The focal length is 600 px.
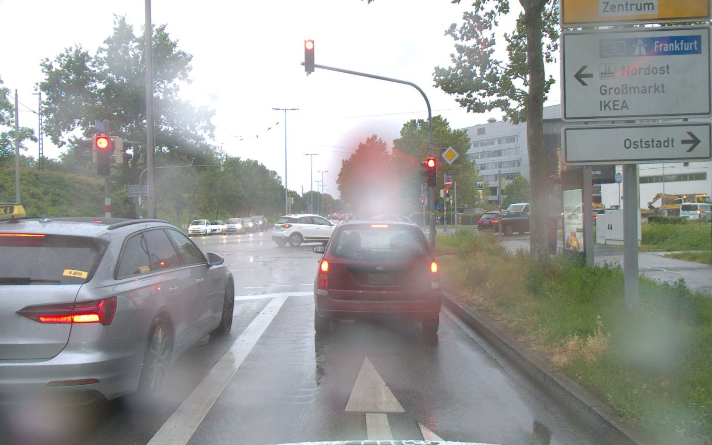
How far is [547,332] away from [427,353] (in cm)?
147

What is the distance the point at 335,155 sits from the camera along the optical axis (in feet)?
23.9

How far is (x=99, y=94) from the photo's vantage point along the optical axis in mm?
64438

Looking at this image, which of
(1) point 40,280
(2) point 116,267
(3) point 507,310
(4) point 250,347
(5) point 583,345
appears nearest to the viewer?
(1) point 40,280

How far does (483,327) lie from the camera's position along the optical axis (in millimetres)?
8062

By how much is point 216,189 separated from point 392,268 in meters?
70.9

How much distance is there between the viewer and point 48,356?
12.7ft

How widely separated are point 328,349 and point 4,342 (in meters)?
3.90

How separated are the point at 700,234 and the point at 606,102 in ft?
51.3

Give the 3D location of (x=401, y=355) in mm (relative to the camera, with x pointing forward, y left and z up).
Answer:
(7143, -475, -1549)

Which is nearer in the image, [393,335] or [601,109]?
[393,335]

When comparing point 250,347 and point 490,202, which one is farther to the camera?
point 490,202

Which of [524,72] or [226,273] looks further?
[524,72]

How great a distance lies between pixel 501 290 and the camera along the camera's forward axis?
997 cm

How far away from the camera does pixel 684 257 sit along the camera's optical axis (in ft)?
56.0

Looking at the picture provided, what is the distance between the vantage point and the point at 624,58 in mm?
7930

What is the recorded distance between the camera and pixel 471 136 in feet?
27.5

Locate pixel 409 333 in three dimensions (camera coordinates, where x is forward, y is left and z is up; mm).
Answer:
(7301, -588, -1328)

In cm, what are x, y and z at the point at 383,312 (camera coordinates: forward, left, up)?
(727, -27, -108)

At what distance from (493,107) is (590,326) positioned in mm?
3073

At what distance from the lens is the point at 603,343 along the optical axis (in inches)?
243

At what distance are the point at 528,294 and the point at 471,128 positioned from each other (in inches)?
110

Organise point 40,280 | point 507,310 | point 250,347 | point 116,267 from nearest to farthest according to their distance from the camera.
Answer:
point 40,280 < point 116,267 < point 250,347 < point 507,310
